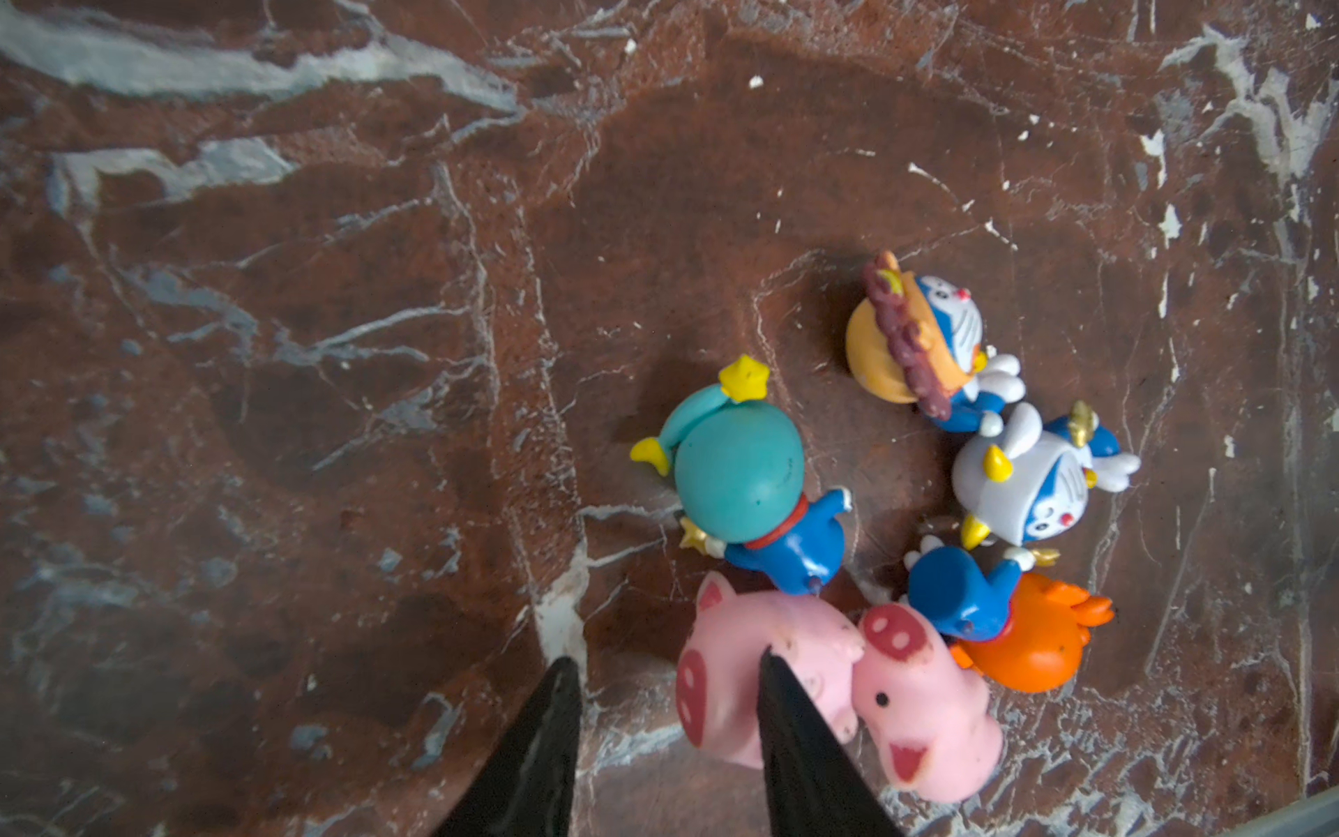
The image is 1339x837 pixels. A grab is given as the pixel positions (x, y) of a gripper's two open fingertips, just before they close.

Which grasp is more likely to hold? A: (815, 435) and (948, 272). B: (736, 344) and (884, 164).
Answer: A

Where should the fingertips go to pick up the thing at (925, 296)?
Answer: [[815, 414], [929, 266]]

